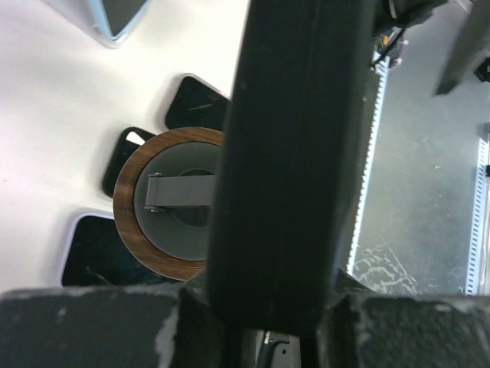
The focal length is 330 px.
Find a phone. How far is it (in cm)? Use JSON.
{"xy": [133, 137], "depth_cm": 33.2}
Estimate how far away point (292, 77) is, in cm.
5.6
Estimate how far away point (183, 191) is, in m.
0.174
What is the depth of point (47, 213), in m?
0.294
